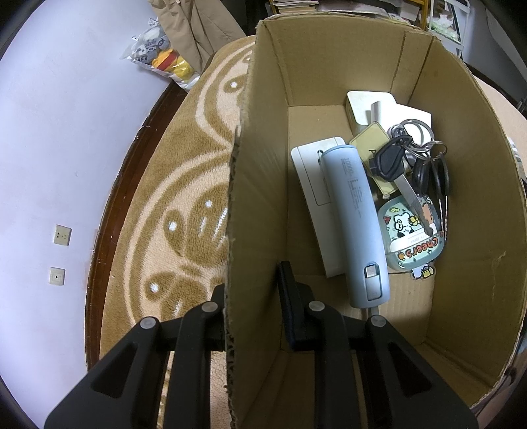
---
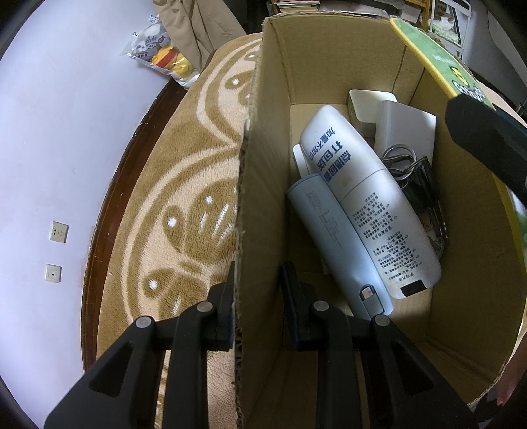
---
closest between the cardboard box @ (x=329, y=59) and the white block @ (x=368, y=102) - The cardboard box.
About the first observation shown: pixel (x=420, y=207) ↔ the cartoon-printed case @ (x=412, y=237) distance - 2.2 cm.
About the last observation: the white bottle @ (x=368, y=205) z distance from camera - 10.7 cm.
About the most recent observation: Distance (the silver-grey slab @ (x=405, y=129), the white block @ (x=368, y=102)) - 5.5 cm.
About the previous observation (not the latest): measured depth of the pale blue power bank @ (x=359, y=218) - 11.3 cm.
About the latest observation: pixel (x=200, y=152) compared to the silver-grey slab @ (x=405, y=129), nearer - The silver-grey slab @ (x=405, y=129).
